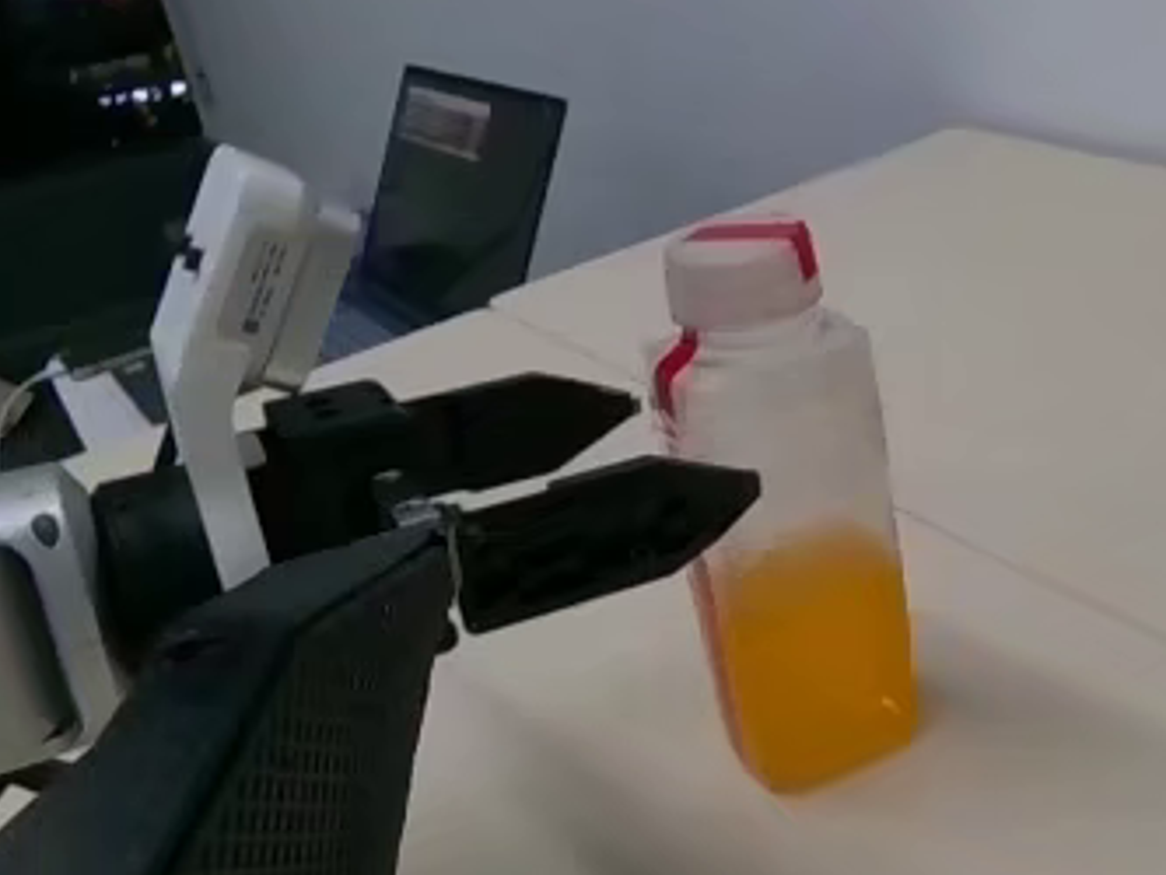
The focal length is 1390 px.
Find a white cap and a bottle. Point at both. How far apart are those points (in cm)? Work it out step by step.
White cap: at (747, 271), depth ≈ 33.3 cm
Bottle: at (765, 383), depth ≈ 33.7 cm
Gap in the image plane ≈ 2.7 cm
Depth gap = 33.7 - 33.3 = 0.4 cm
Straight-line distance = sqrt(gap in the image plane^2 + depth gap^2) = sqrt(2.7^2 + 0.4^2) = 2.7 cm
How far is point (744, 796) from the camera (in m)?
0.39
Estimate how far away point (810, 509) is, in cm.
35.0
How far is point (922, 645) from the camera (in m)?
0.44
